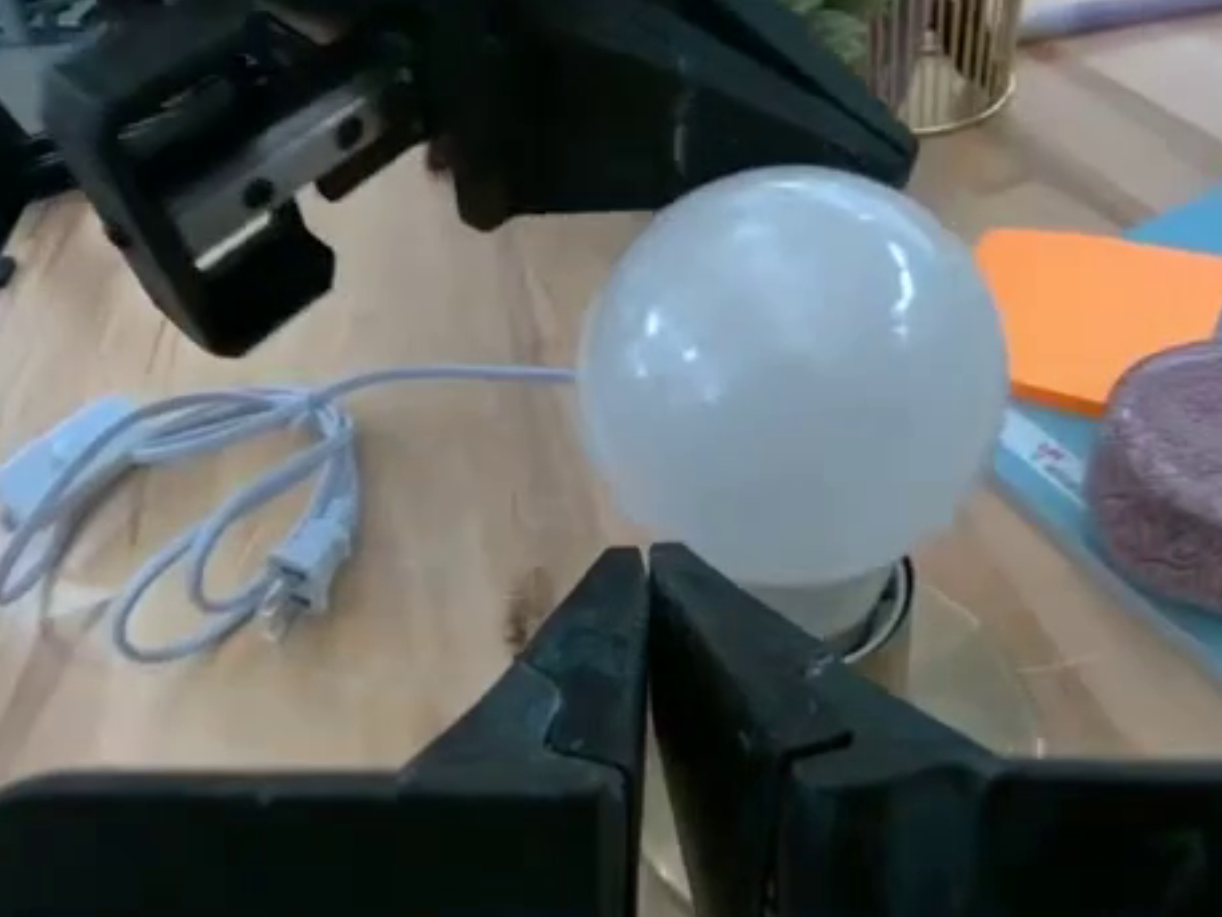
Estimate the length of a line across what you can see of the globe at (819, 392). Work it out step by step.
Physical size ≈ 5.7 cm
Endpoints: (619, 265), (969, 488)
Size in pixels = √((969 - 619)² + (488 - 265)²) = 415 px
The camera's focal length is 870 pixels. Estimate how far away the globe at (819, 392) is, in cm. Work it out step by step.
Depth = focal length · physical size / size in pixels = 870 · 5.7 / 415 = 11.9 cm
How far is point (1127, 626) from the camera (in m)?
0.21
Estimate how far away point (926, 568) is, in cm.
23.9
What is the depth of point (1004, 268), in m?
0.29
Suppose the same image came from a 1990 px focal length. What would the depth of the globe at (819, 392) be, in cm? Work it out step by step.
Depth = focal length · physical size / size in pixels = 1990 · 5.7 / 415 = 27.3 cm
